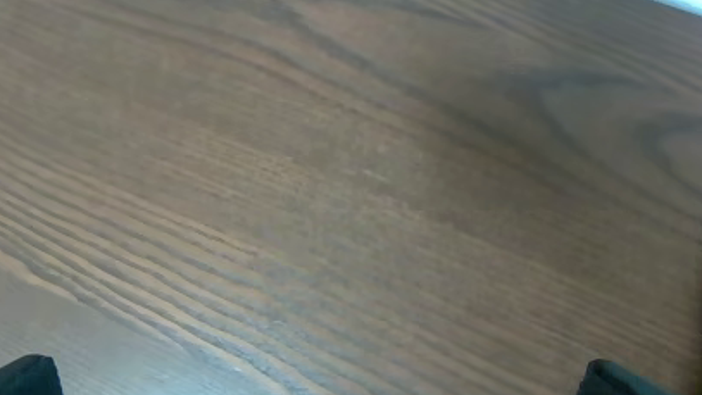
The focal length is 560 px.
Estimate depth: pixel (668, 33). Approximately 41.1 cm.
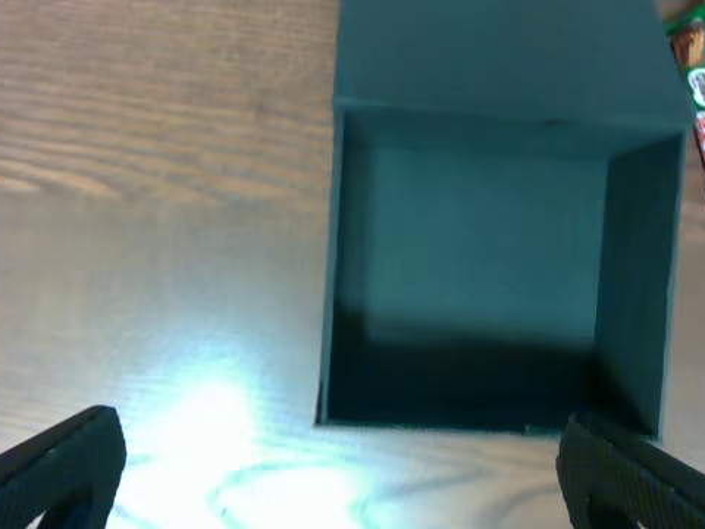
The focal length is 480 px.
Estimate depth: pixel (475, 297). Approximately 34.7 cm.
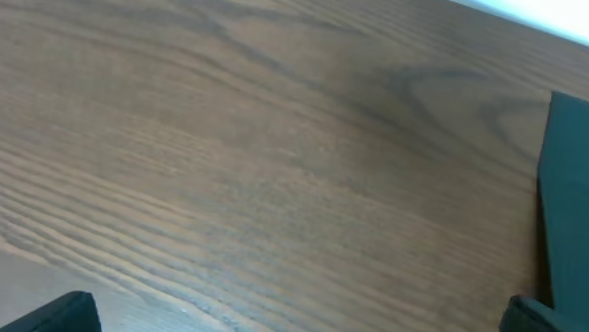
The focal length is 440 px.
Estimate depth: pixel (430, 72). Approximately 40.7 cm.
